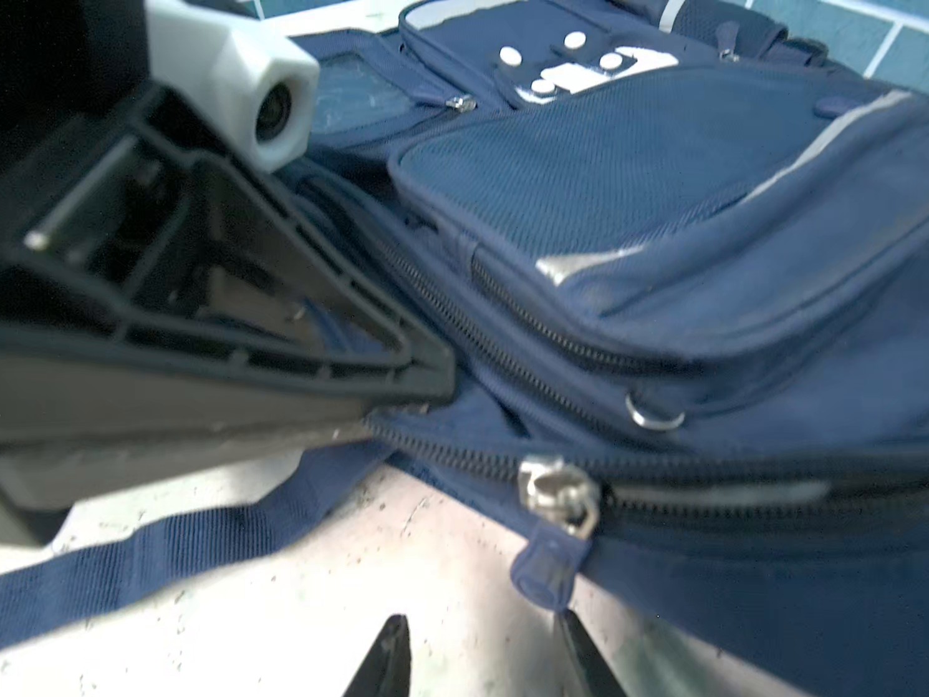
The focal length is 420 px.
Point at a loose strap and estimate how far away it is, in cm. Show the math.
Position in the image: (138, 570)
Edge pixels: (147, 523), (172, 585)
Size in pixels = sqrt((172 - 147)**2 + (585 - 523)**2) = 67 px
Physical size ~ 2.4 cm
Distance from the camera = focal length * physical size / size in pixels = 420 * 2.4 / 67 = 15.0 cm
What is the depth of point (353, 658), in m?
0.135
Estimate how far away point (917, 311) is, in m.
0.114
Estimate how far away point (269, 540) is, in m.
0.152
